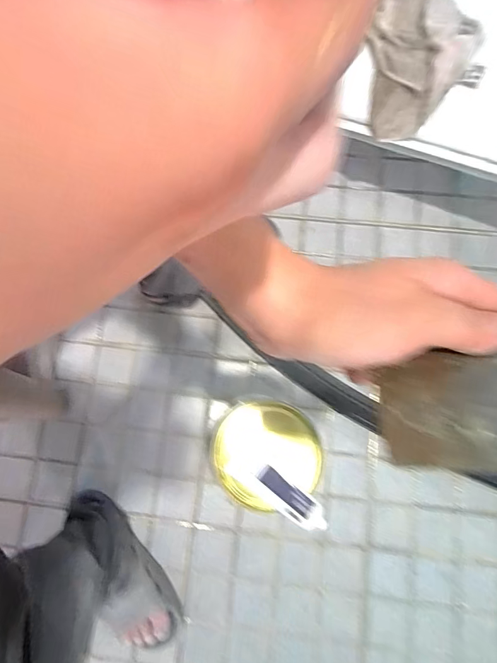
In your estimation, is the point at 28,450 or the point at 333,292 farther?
the point at 28,450

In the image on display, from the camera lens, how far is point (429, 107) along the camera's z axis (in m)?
0.715

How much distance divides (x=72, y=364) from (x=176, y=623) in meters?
0.496

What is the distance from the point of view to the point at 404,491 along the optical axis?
2.550ft

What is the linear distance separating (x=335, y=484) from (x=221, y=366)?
29.9 cm

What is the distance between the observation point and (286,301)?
0.640ft

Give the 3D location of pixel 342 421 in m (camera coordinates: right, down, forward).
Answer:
(0.168, 0.169, 0.784)

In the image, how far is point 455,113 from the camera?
72.3 cm

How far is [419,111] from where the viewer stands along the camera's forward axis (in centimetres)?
71.9

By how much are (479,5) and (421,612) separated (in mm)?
1070

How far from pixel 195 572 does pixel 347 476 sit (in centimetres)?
32.3

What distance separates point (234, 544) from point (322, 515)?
0.816ft

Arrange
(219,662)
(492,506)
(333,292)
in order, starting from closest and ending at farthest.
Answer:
(333,292) → (219,662) → (492,506)

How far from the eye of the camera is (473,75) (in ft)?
2.341

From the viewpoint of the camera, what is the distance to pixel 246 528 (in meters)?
0.739

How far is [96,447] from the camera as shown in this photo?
742mm

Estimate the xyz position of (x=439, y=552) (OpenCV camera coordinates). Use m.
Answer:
(0.328, 0.391, 0.763)

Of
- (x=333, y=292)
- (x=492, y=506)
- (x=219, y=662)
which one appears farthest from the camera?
(x=492, y=506)

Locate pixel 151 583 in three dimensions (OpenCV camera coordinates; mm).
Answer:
(-169, 429, 675)

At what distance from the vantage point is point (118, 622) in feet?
2.139

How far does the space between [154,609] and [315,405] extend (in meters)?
0.447

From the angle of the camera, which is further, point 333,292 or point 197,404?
point 197,404

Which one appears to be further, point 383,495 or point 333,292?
point 383,495
